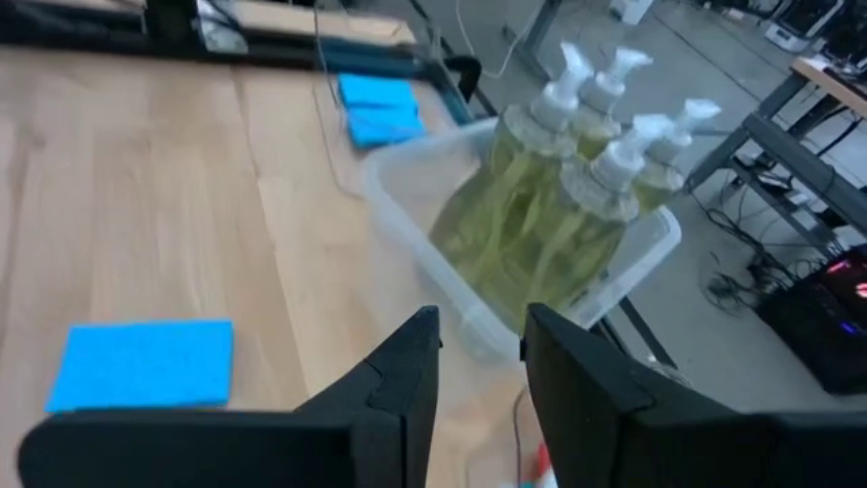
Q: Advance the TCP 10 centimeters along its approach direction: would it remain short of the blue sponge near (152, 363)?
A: Yep.
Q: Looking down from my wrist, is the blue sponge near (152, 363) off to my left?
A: Yep.
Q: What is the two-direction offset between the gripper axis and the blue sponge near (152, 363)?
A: 21.2 centimeters to the left / 13.1 centimeters down.
